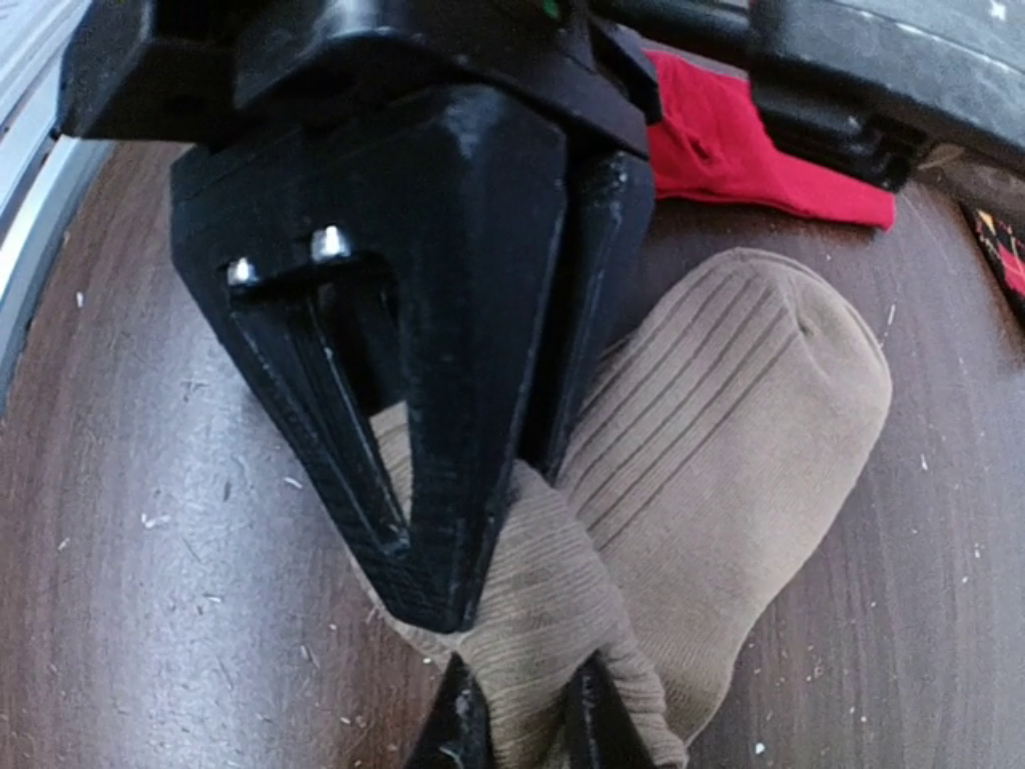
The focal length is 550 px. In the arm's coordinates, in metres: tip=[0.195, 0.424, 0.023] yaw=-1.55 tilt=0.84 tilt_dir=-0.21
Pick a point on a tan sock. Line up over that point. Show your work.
Tan sock: at (724, 439)
Going straight down, the gripper lands at: (528, 673)
Offset right in the image ≈ 0.055 m
Offset up in the image ≈ 0.052 m
Image right, in the arm's axes = (cos(yaw), sin(yaw)) = (cos(-1.55), sin(-1.55)) = (0.021, -1.000)
Image up, in the arm's axes = (-sin(yaw), cos(yaw)) = (1.000, 0.021)
Move = offset right * image right + offset up * image up = 0.055 * (0.021, -1.000) + 0.052 * (1.000, 0.021) = (0.053, -0.054) m
Target = tip + move = (0.195, 0.424) + (0.053, -0.054) = (0.248, 0.370) m
Distance to move = sqrt(0.053^2 + (-0.054)^2) = 0.076 m
Lined up already (within 0.02 m)? 0.076 >= 0.02, so no
